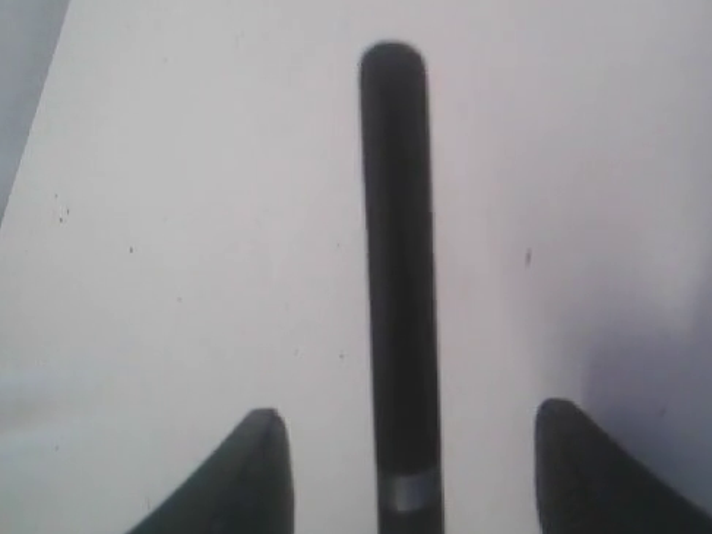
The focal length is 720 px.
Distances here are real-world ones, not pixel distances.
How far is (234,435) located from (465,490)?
0.212 feet

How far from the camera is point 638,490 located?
8.5 centimetres

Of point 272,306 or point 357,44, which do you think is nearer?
point 357,44

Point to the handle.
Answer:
(398,242)

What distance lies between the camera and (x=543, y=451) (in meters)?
0.109

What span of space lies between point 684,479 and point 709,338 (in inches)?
0.90

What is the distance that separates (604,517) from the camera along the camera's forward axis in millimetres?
83

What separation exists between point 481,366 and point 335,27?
0.092 metres

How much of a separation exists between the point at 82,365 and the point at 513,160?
0.370 metres

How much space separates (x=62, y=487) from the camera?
1.742 feet

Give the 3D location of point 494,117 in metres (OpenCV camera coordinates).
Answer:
(0.026, -0.028, 0.136)

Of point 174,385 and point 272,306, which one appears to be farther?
point 174,385

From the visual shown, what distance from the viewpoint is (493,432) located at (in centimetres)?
14.5

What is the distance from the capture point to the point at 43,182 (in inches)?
18.92

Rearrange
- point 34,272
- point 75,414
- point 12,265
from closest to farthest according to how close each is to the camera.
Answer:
1. point 75,414
2. point 34,272
3. point 12,265

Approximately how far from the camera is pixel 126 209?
1.106 ft

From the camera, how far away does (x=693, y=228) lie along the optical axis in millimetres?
104

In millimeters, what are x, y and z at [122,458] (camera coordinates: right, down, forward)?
(-121, 100, 384)
